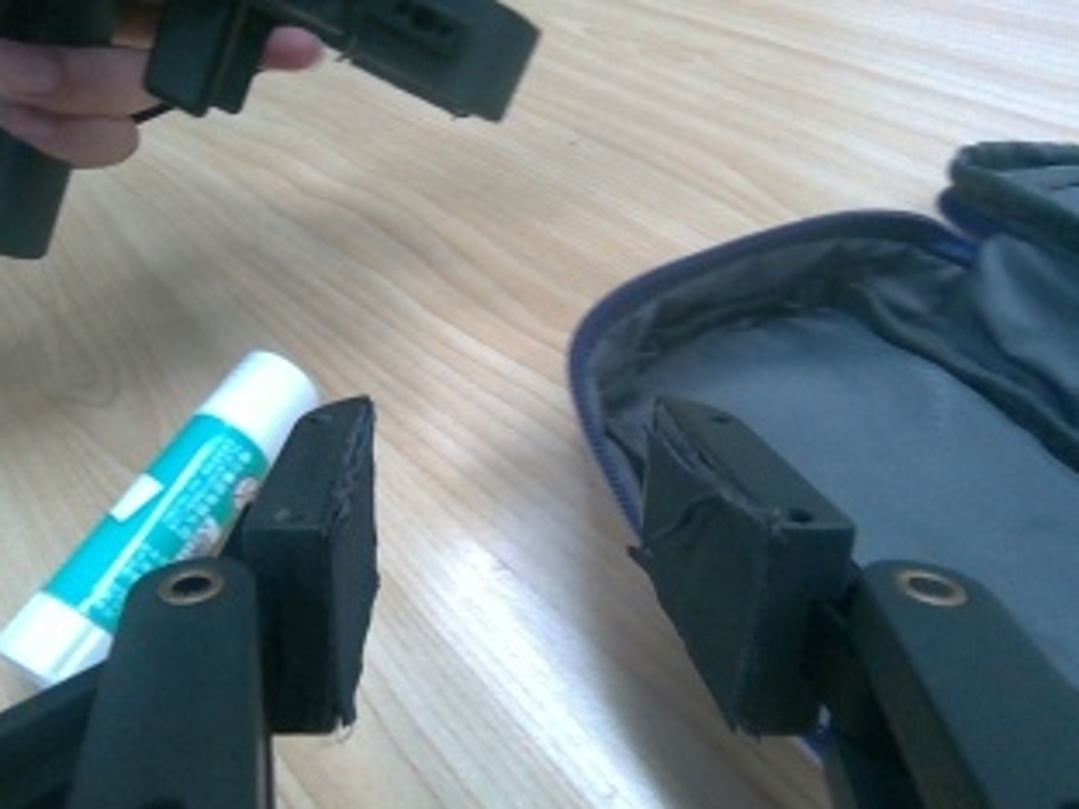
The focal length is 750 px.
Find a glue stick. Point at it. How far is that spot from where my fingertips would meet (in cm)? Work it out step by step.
Where the fingertips would meet: pixel (507, 472), depth ≈ 11.2 cm
Glue stick: pixel (171, 516), depth ≈ 17.3 cm
Ahead = object depth − fingertip depth = 17.3 − 11.2 = 6.1 cm
Right of the fingertips ≈ -7.3 cm
Down from the fingertips ≈ 1.5 cm
Straight-line distance = √(ahead² + right² + down²) = √(6.1² + (-7.3)² + 1.5²) = 9.6 cm
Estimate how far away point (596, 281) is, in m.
0.251
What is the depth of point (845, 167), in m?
0.280
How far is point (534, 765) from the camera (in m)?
0.151
